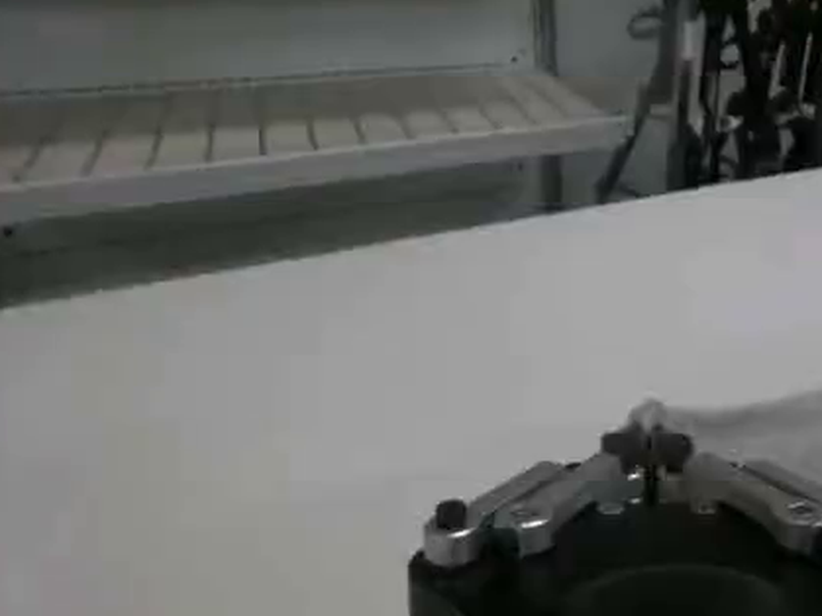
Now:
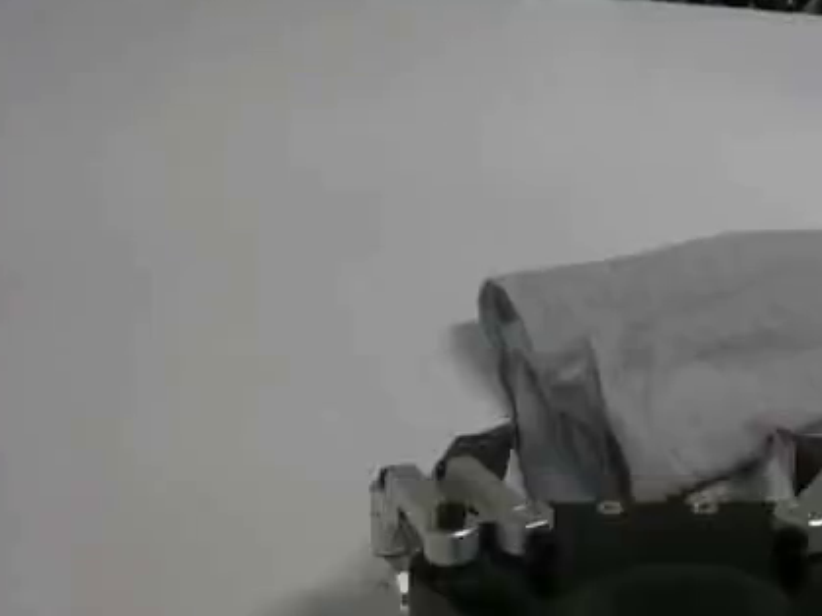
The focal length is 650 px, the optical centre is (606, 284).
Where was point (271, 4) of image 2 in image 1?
[325, 316]
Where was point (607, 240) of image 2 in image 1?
out of view
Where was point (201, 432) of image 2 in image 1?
out of view
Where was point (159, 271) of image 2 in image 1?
out of view
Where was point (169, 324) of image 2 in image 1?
out of view
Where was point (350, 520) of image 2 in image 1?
out of view
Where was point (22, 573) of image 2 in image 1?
out of view
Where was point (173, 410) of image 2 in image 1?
out of view
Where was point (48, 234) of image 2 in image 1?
out of view
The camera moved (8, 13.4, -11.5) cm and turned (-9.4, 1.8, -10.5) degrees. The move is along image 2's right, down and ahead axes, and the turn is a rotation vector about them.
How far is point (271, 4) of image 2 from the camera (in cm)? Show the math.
In image 1: (325, 316)
Lens distortion: small
Corrected for the turn = (325, 316) rotated by (9.4, -1.8, 10.5) degrees = (306, 154)
Shift in y = 154 − 4 = 150 px
Pixels from centre = 154 − 284 = -130 px
Depth = (focal length × move down − pixels from centre × move ahead) ÷ shift = (650 × 13.4 − (-130) × (-11.5)) ÷ 150 = (8710 − 1495) ÷ 150 = 7215 ÷ 150 = 48.1 cm
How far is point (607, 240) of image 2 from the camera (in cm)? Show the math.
In image 1: out of view, so can't triangulate
Depth ≈ 33.2 cm
